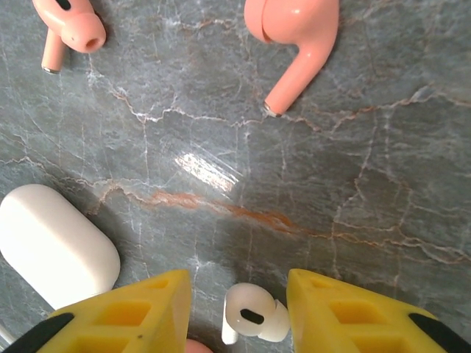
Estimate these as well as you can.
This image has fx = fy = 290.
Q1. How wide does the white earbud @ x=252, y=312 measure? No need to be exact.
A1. 0.02 metres

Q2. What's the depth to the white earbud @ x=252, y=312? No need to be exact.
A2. 0.09 metres

